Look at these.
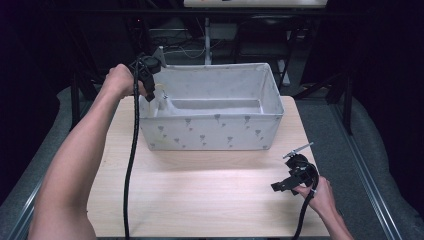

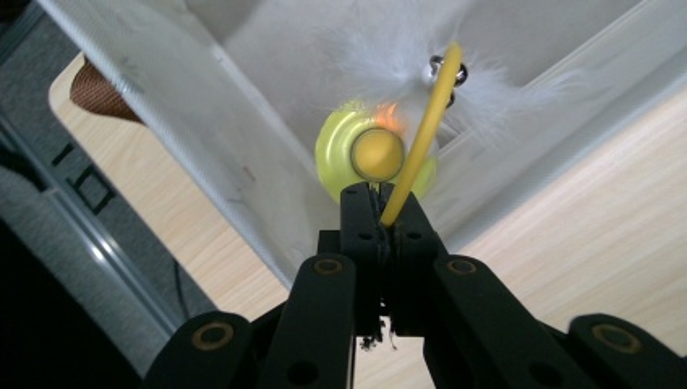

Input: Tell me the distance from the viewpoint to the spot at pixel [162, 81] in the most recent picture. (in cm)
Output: 18.6 centimeters
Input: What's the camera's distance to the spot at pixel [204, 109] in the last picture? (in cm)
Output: 21.1 centimeters
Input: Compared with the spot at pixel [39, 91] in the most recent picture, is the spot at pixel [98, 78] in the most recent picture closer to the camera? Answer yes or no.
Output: yes
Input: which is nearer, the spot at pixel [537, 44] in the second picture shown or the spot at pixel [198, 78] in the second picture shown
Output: the spot at pixel [198, 78] in the second picture shown
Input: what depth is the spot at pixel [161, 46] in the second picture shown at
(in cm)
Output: 22.5 centimeters
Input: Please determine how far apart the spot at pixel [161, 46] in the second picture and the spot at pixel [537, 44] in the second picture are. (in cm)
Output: 29.3 centimeters
